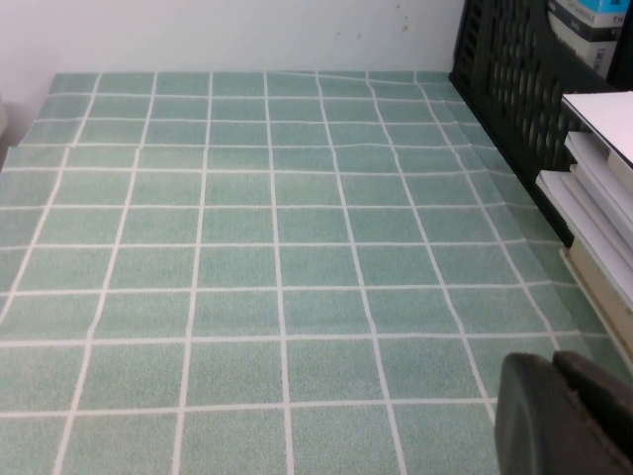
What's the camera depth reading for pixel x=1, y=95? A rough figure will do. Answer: 57 cm
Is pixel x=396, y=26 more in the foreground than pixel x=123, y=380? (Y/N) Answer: N
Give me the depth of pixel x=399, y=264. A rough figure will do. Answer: 39 cm
